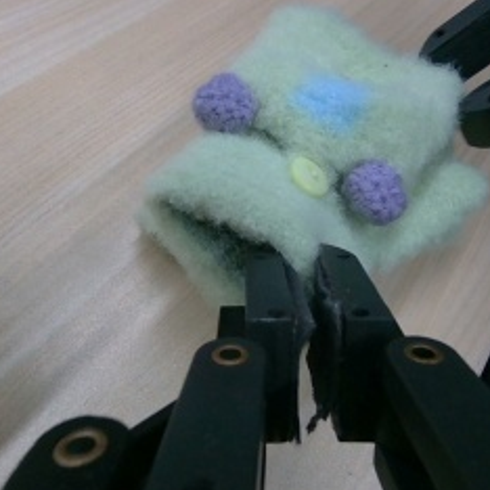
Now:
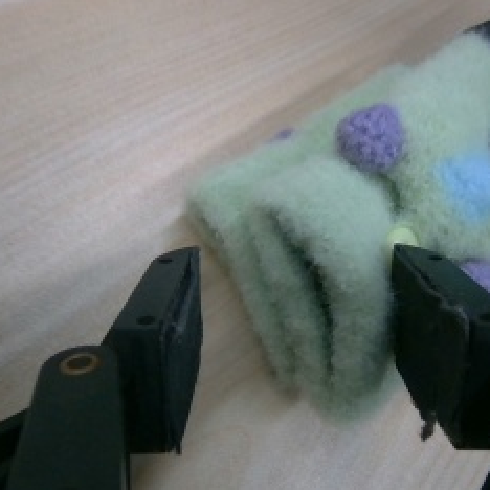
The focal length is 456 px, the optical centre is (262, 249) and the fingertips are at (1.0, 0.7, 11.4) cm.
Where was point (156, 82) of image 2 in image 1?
[107, 133]
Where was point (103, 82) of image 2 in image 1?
[65, 143]
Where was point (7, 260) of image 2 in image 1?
[5, 293]
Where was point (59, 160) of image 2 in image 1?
[37, 210]
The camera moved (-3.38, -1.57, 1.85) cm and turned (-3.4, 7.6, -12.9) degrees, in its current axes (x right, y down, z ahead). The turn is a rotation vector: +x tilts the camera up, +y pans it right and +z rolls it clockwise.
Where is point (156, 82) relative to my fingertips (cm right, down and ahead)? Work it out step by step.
Same point in image 1: (107, 133)
Lens distortion: small
With the camera's turn undone = (107, 133) rotated by (3.4, -7.6, 12.9) degrees = (69, 56)
Disparity in x = 69 − 156 = -87 px
Pixels from centre = 69 − 262 = -193 px
Depth = (focal length × move right − pixels from centre × move ahead) ÷ disparity = (456 × (-3.38) − (-193) × 1.85) ÷ (-87) = (-1541.28 − (-357.05)) ÷ (-87) = -1184.23 ÷ (-87) = 13.6 cm
Right of the camera = (x − centre x) × depth ÷ focal length = (156 − 262) × 13.6 ÷ 456 = -3.2 cm
Down from the camera = (y − centre y) × depth ÷ focal length = (82 − 249) × 13.6 ÷ 456 = -5.0 cm
Offset = (right, down, depth) − fingertips = (-3.2, -5.0, 13.6) − (1.0, 0.7, 11.4) = (-4.2, -5.7, 2.2) cm
Between the fingers? no
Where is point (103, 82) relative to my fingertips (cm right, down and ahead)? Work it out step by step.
Same point in image 1: (65, 143)
Lens distortion: small
With the camera's turn undone = (65, 143) rotated by (3.4, -7.6, 12.9) degrees = (20, 54)
Disparity in x = 20 − 103 = -83 px
Pixels from centre = 20 − 262 = -242 px
Depth = (focal length × move right − pixels from centre × move ahead) ÷ disparity = (456 × (-3.38) − (-242) × 1.85) ÷ (-83) = (-1541.28 − (-447.7)) ÷ (-83) = -1093.58 ÷ (-83) = 13.2 cm
Right of the camera = (x − centre x) × depth ÷ focal length = (103 − 262) × 13.2 ÷ 456 = -4.6 cm
Down from the camera = (y − centre y) × depth ÷ focal length = (82 − 249) × 13.2 ÷ 456 = -4.8 cm
Offset = (right, down, depth) − fingertips = (-4.6, -4.8, 13.2) − (1.0, 0.7, 11.4) = (-5.6, -5.5, 1.8) cm
Between the fingers? no
